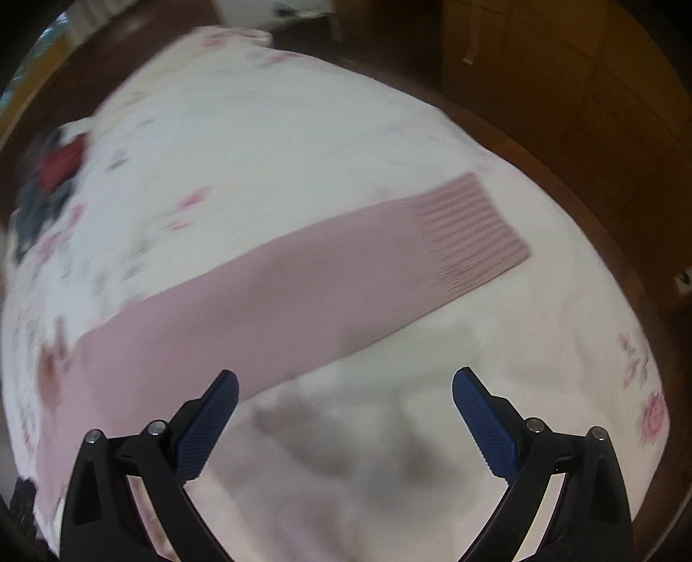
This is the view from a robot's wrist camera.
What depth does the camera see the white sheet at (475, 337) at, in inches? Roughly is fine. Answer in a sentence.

In this image, the depth of the white sheet at (475, 337) is roughly 7 in.

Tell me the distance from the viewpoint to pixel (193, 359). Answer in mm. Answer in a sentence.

Relative to the camera, pixel (193, 359) sits at a depth of 196 mm.

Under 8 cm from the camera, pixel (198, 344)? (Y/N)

N

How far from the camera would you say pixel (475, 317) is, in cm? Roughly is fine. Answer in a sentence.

Pixel (475, 317) is at a depth of 17 cm.

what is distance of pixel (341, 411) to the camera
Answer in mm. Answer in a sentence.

Seen from the camera, pixel (341, 411) lies at a depth of 167 mm.

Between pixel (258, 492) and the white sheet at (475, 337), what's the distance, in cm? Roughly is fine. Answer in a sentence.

distance from pixel (258, 492) to the white sheet at (475, 337) is roughly 20 cm

